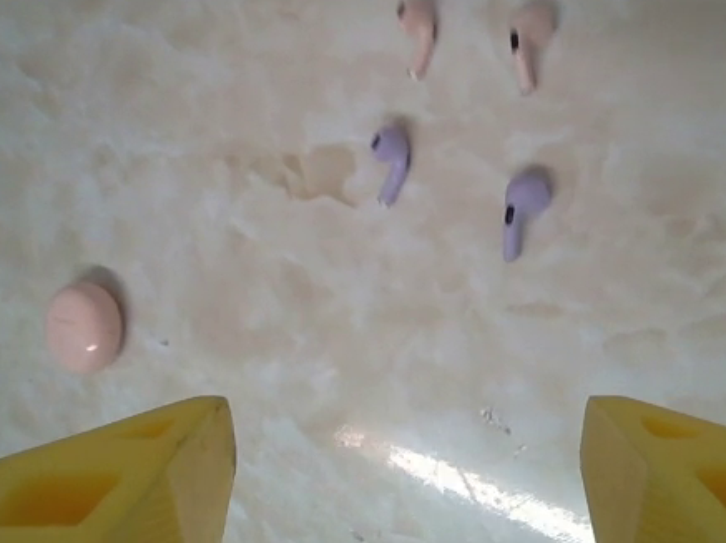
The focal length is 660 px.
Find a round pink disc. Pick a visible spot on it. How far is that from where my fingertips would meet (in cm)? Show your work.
Where the fingertips would meet: pixel (408, 428), depth ≈ 9.3 cm
Round pink disc: pixel (85, 326), depth ≈ 33.9 cm
Forward = object depth - fingertip depth = 33.9 - 9.3 = 24.6 cm
Right of the fingertips ≈ -16.7 cm
Down from the fingertips ≈ 4.0 cm
Distance = √(forward² + right² + down²) = √(24.6² + (-16.7)² + 4.0²) = 30.0 cm
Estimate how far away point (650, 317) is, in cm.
23.0
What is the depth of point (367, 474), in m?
0.278
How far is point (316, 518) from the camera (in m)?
0.289
